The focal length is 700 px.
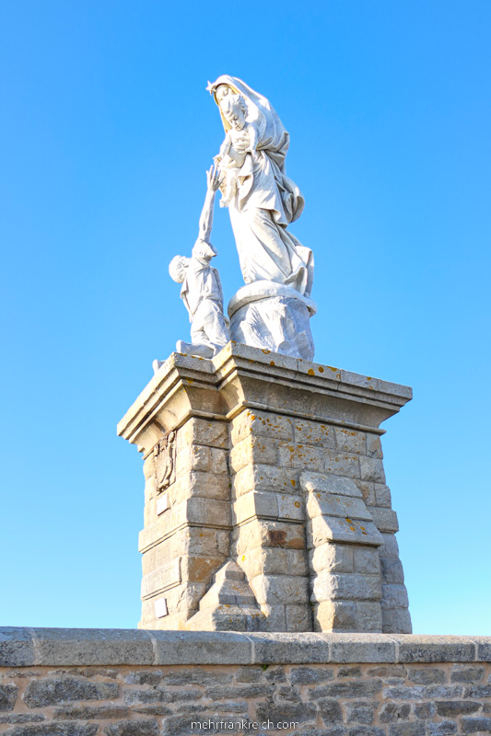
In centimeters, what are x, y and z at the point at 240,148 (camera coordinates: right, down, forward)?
(-5, -238, 757)

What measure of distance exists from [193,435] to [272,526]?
40.1 inches

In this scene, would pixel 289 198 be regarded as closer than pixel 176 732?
No

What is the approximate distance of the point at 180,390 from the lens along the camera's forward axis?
582 centimetres

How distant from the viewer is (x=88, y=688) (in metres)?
3.45

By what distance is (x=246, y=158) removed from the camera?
7582 mm

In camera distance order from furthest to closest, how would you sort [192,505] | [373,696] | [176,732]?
[192,505] → [373,696] → [176,732]

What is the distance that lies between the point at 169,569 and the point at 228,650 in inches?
75.4

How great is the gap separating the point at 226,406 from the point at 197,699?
2.69m

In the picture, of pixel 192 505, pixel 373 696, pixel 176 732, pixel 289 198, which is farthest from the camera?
pixel 289 198

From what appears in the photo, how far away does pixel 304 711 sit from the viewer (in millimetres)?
3965

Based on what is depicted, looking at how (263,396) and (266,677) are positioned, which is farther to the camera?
(263,396)

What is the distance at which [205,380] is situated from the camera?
19.1 feet

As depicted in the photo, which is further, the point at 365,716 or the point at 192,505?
the point at 192,505

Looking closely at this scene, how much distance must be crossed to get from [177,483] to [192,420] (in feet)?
1.82

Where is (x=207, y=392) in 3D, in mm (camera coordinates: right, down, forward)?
(-318, 205, 5863)

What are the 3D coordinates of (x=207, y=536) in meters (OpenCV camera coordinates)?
(-0.30, 1.34, 5.55)

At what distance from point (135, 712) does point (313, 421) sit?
3061 mm

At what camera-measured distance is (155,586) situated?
5.96 m

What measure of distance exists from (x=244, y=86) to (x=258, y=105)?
1.27 ft

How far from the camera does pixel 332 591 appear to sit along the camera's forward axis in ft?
16.7

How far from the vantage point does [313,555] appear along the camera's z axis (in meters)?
5.34

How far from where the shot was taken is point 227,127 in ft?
25.7
